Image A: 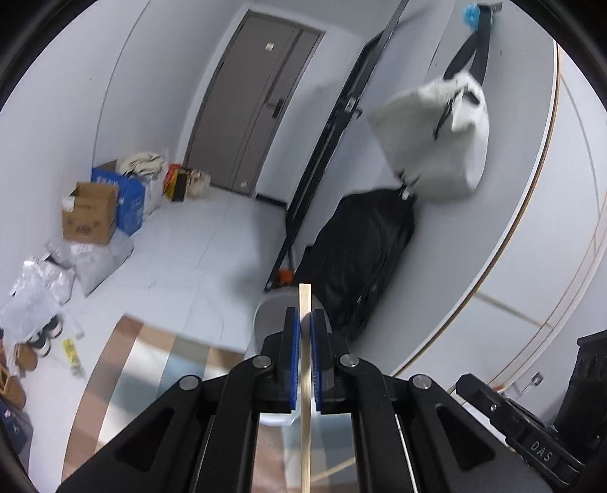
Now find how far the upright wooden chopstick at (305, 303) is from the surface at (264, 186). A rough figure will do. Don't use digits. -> two thousand four hundred forty-six millimetres
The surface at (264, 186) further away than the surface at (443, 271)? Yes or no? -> yes
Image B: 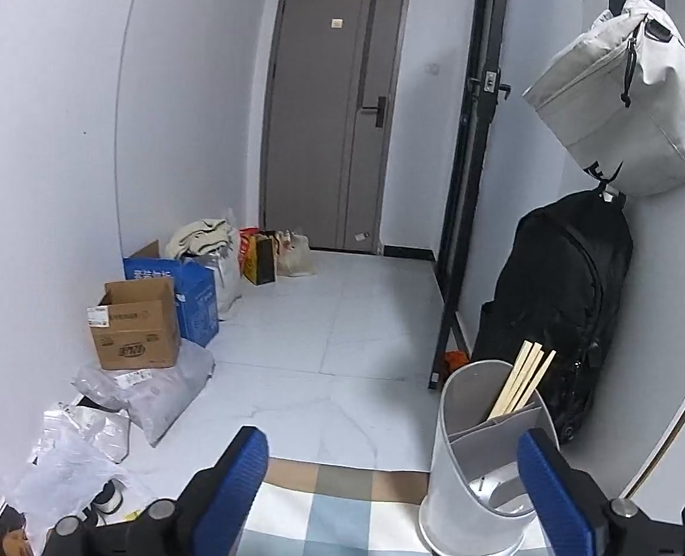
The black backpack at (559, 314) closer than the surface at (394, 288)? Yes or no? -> yes
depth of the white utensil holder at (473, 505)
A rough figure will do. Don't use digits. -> two hundred twenty-one millimetres
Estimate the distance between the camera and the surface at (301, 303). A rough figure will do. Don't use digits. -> one thousand seven hundred seventy-two millimetres
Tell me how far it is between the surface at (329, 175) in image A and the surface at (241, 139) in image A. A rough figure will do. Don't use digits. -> one thousand three hundred thirty millimetres
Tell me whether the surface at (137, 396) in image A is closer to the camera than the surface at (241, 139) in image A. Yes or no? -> yes
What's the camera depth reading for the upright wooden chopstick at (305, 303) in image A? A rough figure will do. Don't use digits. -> one hundred eighteen millimetres
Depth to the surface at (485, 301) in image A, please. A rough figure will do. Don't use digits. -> three hundred fifty-nine millimetres
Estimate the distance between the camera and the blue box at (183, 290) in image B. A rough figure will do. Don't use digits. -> one thousand one hundred ninety millimetres
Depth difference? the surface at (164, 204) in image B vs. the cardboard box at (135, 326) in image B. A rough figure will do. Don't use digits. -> four hundred ninety millimetres
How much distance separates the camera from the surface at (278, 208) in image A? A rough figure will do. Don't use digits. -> two thousand four hundred fifty-three millimetres
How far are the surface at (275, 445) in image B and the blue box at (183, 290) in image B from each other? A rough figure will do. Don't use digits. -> six hundred fourteen millimetres
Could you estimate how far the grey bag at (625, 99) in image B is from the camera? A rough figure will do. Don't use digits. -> two hundred fifty-nine millimetres
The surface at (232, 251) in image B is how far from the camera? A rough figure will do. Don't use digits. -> one thousand five hundred forty-seven millimetres
